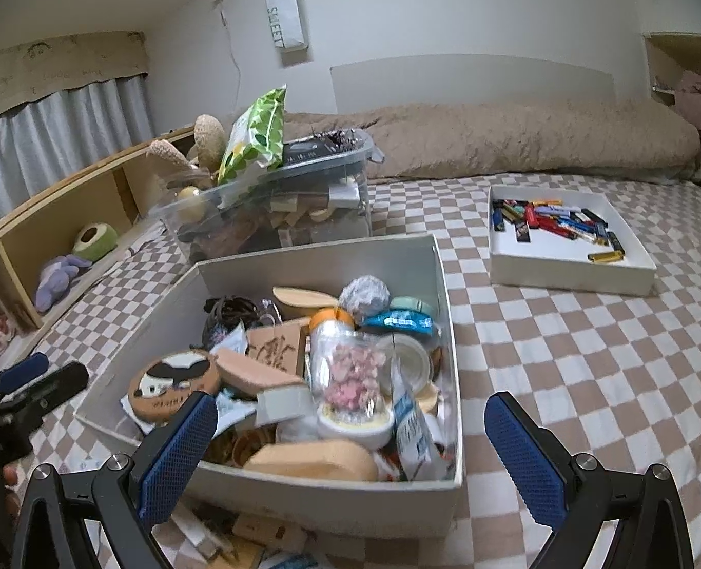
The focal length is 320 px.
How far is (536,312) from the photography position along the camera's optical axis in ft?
1.151

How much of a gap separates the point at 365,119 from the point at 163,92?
0.993 meters

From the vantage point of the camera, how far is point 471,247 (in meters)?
0.507

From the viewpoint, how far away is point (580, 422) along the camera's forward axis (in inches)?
8.28

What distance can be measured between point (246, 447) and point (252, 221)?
342 millimetres

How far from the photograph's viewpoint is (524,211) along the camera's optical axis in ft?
1.849

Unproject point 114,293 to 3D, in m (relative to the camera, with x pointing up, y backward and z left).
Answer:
(-0.012, -0.605, 0.566)

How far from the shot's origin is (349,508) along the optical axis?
0.136 metres

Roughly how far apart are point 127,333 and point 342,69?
43.33 inches

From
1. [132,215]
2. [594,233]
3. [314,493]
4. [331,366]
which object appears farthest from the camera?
[132,215]

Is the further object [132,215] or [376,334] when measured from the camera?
[132,215]

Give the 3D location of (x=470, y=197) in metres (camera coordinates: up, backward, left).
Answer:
(0.205, -0.681, -0.278)

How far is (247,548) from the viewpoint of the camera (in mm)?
167

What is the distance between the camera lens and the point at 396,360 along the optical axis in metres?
0.201

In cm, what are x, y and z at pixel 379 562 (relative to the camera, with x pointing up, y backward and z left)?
(-19.7, -16.0, -2.1)

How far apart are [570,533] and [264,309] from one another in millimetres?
368

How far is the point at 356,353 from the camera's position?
231 mm

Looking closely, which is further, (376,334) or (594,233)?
(594,233)

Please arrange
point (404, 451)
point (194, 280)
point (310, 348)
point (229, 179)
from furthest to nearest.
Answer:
point (229, 179)
point (194, 280)
point (310, 348)
point (404, 451)

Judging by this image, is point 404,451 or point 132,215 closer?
point 404,451

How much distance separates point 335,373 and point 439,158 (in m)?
0.778

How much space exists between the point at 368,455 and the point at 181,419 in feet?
0.380

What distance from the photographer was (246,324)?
1.161ft
